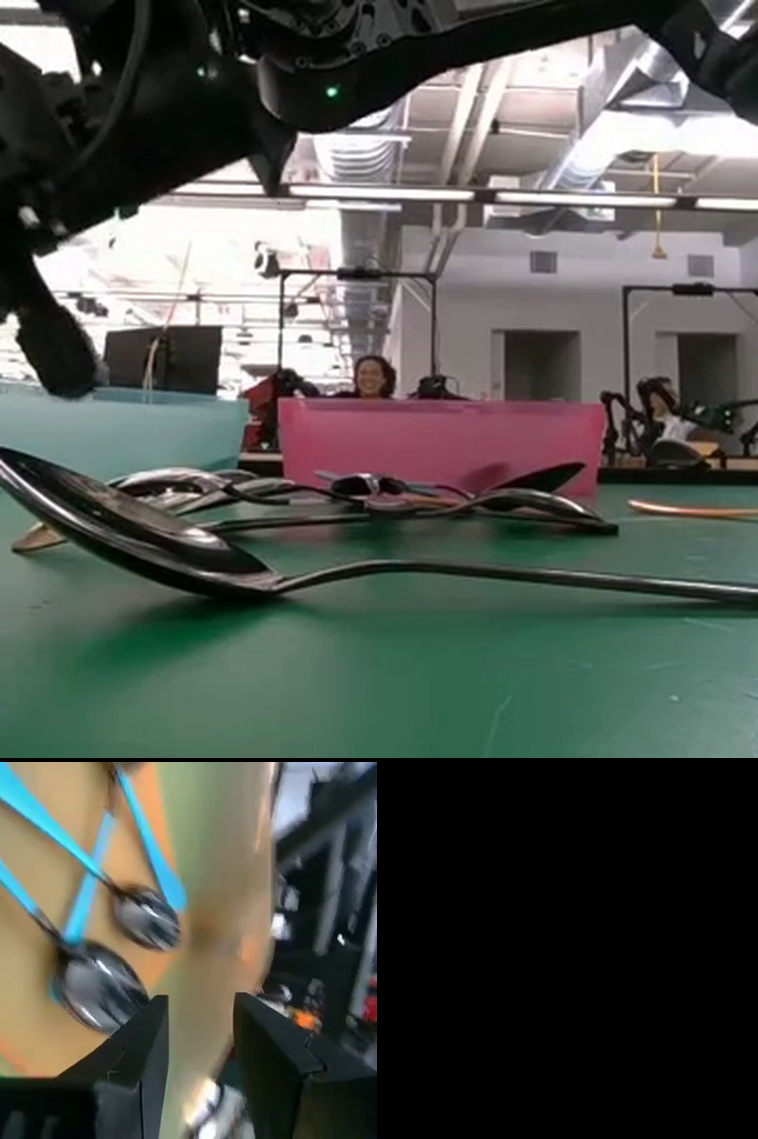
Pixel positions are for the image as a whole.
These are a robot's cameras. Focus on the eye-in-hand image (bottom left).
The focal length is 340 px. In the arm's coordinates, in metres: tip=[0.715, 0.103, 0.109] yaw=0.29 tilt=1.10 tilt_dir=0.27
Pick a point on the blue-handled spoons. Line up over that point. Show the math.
Blue-handled spoons: at (96, 979)
Going straight down, the gripper lands at: (10, 962)
Error right in the picture ≈ 0.028 m
Error up in the picture ≈ -0.016 m
Picture right, in the arm's axes = (cos(yaw), sin(yaw)) = (cos(0.29), sin(0.29)) = (0.958, 0.286)
Picture up, in the arm's axes = (-sin(yaw), cos(yaw)) = (-0.286, 0.958)
Move = error right × picture right + error up × picture up = 0.028 × (0.958, 0.286) + (-0.016) × (-0.286, 0.958) = (0.031, -0.007) m
New position = tip + move = (0.715, 0.103) + (0.031, -0.007) = (0.746, 0.096) m
Length of the move = √(0.031² + (-0.007)²) = 0.032 m
Lined up before the move (within 0.02 m)? 0.032 ≥ 0.02, so no
